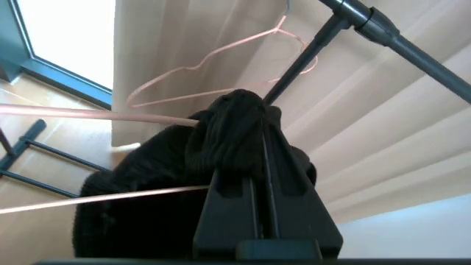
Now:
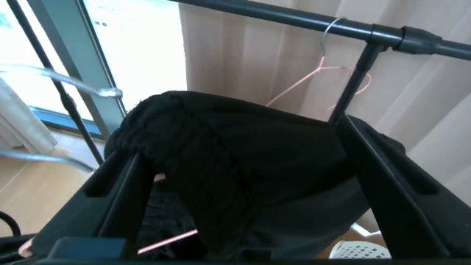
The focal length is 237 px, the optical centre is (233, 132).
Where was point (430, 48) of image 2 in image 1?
[387, 38]
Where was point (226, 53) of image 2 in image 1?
out of view
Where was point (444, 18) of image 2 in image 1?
[393, 20]
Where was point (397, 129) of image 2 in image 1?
[322, 119]
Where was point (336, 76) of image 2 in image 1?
[284, 52]
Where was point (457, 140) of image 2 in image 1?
[364, 138]
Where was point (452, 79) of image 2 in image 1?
[378, 83]
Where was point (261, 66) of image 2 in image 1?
[210, 17]
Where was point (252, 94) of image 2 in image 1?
[193, 47]
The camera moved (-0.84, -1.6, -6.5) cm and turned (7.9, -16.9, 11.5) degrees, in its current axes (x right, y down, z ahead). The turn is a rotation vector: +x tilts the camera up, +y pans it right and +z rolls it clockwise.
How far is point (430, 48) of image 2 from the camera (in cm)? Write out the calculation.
Same point in image 1: (387, 38)
Lens distortion: small
Corrected for the turn = (387, 38) rotated by (-7.9, 16.9, -11.5) degrees = (472, 13)
Shift in x = 472 - 430 = 42 px
Pixels from centre = 472 - 233 = 239 px
Depth = (focal length × move right - pixels from centre × move ahead) / shift = (237 × (-0.84) - 239 × (-6.5)) / 42 = (-199.08 - (-1553.5)) / 42 = 1354.42 / 42 = 32.2 cm
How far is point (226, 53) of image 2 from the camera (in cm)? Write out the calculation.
Same point in image 1: out of view, so can't triangulate
Depth by eye ≈ 69.1 cm
